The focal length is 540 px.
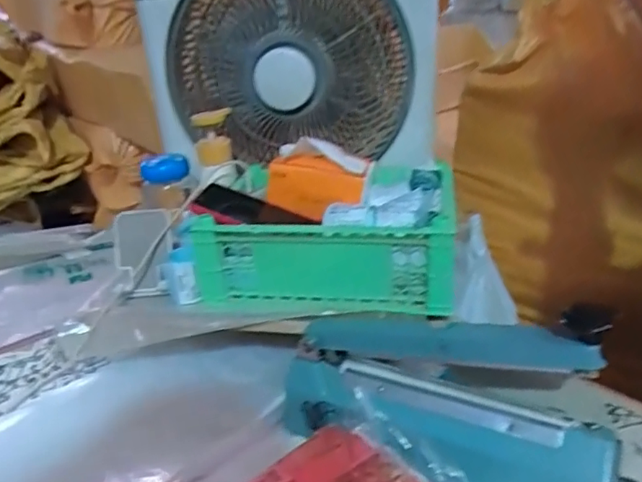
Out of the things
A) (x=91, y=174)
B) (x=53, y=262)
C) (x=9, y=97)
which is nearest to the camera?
(x=53, y=262)

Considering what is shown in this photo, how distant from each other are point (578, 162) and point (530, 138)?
0.083 m

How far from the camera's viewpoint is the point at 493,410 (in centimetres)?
48.0

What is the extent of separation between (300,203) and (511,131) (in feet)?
1.300

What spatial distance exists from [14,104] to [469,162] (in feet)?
3.818

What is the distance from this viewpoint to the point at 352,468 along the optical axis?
0.476 metres

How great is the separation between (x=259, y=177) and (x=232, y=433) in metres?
0.364

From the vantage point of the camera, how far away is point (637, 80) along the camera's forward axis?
77.8 cm

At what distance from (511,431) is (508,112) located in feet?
1.808

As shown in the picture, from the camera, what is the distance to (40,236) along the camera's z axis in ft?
5.156

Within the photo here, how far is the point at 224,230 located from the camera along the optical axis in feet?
1.970

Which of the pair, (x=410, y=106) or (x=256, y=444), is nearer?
(x=256, y=444)

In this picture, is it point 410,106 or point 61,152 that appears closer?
point 410,106

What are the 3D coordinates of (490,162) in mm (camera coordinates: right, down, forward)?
(279, -128, 892)

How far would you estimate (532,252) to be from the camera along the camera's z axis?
3.061ft

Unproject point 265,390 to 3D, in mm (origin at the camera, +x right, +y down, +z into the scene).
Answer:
(-62, 166, 608)

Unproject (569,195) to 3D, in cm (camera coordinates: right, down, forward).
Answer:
(40.3, -7.3, 88.2)

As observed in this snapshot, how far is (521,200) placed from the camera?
904 mm

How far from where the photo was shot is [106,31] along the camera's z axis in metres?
1.259

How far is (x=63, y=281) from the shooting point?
105.7 cm

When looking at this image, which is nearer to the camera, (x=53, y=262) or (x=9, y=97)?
(x=53, y=262)

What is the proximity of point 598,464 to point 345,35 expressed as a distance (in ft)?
1.863

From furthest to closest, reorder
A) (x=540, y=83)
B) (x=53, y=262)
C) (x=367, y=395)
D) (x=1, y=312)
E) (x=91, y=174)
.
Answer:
(x=91, y=174) → (x=53, y=262) → (x=1, y=312) → (x=540, y=83) → (x=367, y=395)
